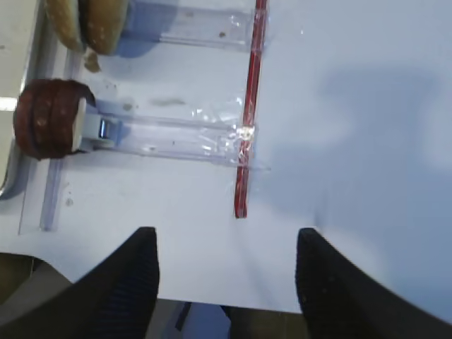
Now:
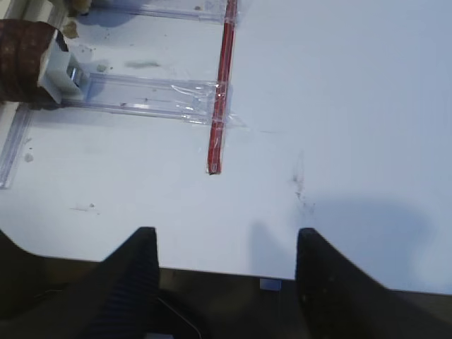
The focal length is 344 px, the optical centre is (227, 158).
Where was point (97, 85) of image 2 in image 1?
[125, 128]
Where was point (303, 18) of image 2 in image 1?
[334, 42]
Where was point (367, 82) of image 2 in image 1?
[396, 120]
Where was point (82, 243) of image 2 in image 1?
hidden
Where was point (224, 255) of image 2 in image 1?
[249, 295]
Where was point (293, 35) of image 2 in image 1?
[323, 64]
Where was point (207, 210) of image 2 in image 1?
[233, 254]
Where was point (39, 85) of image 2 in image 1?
[73, 149]
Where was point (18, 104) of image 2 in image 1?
hidden
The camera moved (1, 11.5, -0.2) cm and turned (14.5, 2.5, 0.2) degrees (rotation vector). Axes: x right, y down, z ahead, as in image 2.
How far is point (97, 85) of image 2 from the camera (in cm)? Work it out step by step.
In image 1: (125, 128)
Lens distortion: small
With the camera's turn undone = (125, 128) rotated by (-14.5, -2.5, -0.2) degrees = (107, 216)
Shift in y = 216 - 85 = 131 px
Pixels from centre = 216 - 158 = 58 px
Depth = (focal length * move down - pixels from centre * move ahead) / shift = (344 * 11.5 - 58 * (-0.2)) / 131 = (3956 - (-11.6)) / 131 = 3967.6 / 131 = 30.3 cm
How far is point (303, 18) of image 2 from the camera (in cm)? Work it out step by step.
In image 1: (334, 42)
Lens distortion: small
With the camera's turn undone = (334, 42) rotated by (-14.5, -2.5, -0.2) degrees = (313, 134)
Shift in y = 134 - 18 = 116 px
Pixels from centre = 134 - 158 = -24 px
Depth = (focal length * move down - pixels from centre * move ahead) / shift = (344 * 11.5 - (-24) * (-0.2)) / 116 = (3956 - 4.8) / 116 = 3951.2 / 116 = 34.1 cm
